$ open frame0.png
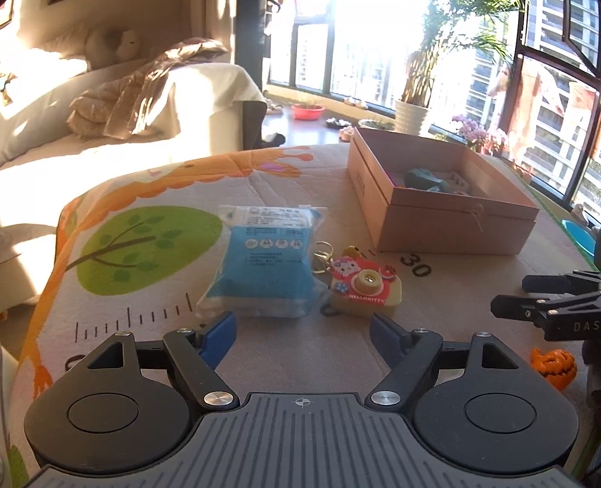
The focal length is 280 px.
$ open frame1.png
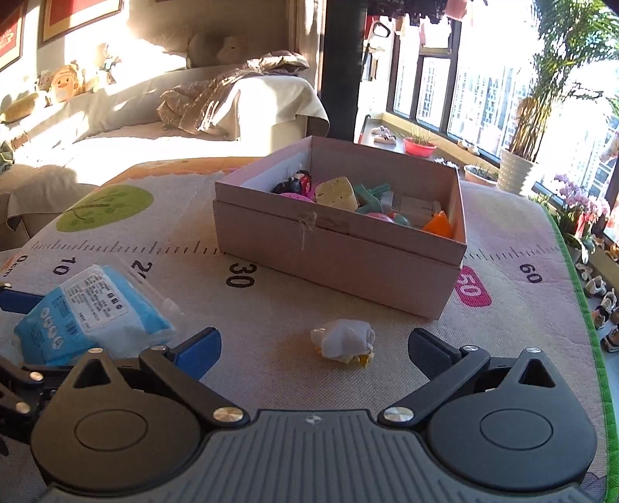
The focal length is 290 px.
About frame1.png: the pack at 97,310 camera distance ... 14 centimeters
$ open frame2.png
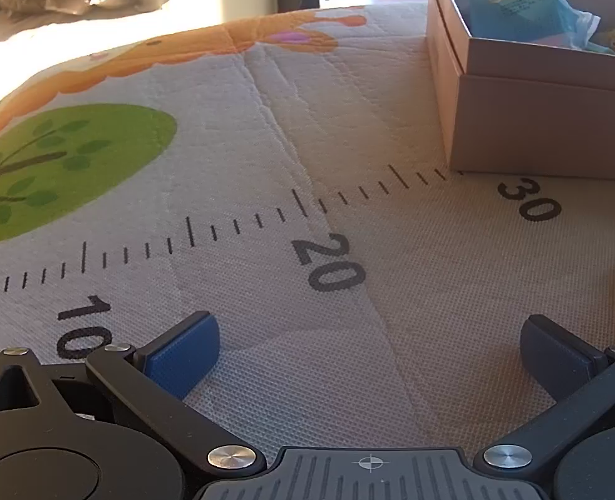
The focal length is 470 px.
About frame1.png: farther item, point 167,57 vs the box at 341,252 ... Point 167,57
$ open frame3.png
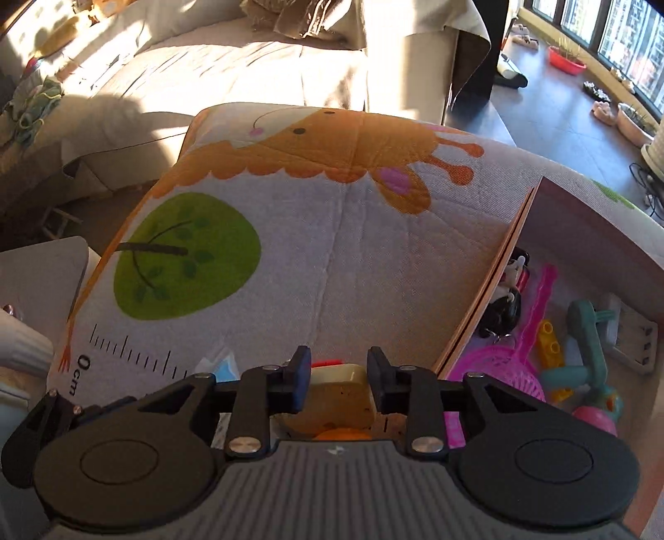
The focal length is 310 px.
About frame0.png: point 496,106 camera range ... 156 centimeters
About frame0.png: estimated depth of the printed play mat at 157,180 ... 36 centimeters
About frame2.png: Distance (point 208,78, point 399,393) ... 26 centimeters
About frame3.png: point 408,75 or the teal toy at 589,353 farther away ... Point 408,75
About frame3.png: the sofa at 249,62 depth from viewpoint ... 62 centimeters
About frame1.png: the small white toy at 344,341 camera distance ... 16 centimeters
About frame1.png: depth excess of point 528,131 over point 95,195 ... 98 centimeters
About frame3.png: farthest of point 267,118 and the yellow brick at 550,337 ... Point 267,118
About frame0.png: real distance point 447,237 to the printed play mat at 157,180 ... 37 centimeters
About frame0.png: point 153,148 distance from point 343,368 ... 82 centimeters
